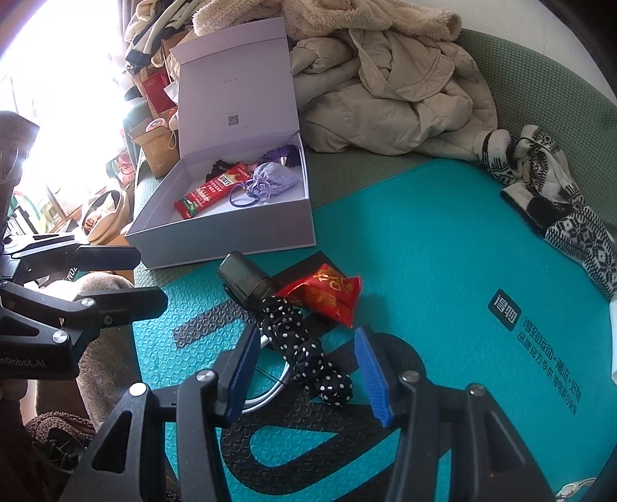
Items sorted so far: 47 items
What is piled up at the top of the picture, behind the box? A puffy beige jacket
Find the real distance, not the image one, between the black polka-dot scrunchie at (309, 351) and the red foil packet at (328, 294). In mm, please. 49 millimeters
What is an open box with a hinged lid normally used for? It is normally used for storing or packing things.
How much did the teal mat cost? The photo doesn't show what the mat cost, so I can't tell.
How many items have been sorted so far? 47 items
At what distance from the camera does the surface at (192, 225) appear? In mm, please. 222 millimeters
